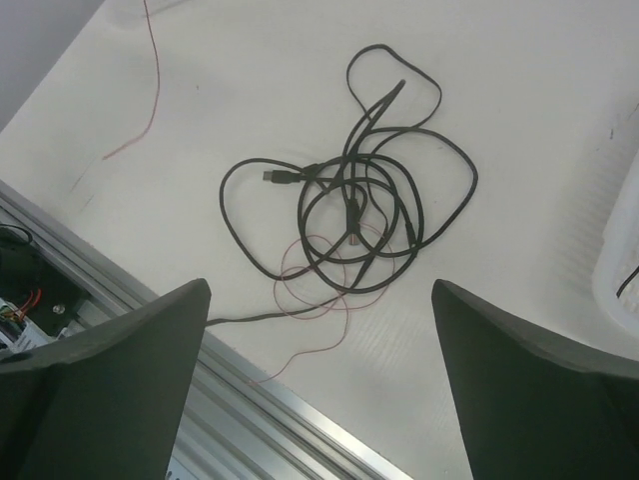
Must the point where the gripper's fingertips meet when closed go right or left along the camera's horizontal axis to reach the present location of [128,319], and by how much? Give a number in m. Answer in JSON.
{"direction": "left", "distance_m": 0.048}

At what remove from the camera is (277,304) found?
1.437ft

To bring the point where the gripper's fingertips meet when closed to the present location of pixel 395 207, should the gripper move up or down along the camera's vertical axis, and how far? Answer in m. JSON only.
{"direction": "up", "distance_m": 0.054}

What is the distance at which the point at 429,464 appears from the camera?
36.9 cm

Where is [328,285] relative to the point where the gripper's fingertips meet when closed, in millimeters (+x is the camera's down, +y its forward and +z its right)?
(33, 280, 11)

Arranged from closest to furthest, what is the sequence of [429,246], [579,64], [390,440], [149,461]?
[149,461]
[390,440]
[429,246]
[579,64]

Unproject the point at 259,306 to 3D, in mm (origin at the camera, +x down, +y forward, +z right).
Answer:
(77, 447, -71)

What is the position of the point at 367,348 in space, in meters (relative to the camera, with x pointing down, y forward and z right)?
(0.116, 0.410, 0.051)

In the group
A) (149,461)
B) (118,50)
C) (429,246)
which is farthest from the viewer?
(118,50)

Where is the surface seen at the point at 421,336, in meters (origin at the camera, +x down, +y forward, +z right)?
(0.101, 0.403, 0.107)

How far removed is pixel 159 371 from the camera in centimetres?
10.4

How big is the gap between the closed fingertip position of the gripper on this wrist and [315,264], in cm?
28.5

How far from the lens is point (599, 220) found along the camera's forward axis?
406 millimetres

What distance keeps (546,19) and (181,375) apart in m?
0.594

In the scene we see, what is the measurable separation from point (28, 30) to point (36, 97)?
0.131 metres

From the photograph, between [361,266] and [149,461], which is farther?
[361,266]

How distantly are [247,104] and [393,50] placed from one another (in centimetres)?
21.4

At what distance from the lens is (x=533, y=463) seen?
0.078m

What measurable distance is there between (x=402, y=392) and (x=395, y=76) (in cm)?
38.9

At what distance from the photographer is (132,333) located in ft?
0.296

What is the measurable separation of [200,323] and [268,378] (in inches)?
12.15

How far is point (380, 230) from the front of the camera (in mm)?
444

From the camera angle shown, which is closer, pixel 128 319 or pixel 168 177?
pixel 128 319

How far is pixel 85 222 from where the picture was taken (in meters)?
0.541

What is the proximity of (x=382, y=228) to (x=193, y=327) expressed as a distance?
13.23 inches

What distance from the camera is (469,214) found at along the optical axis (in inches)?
17.02
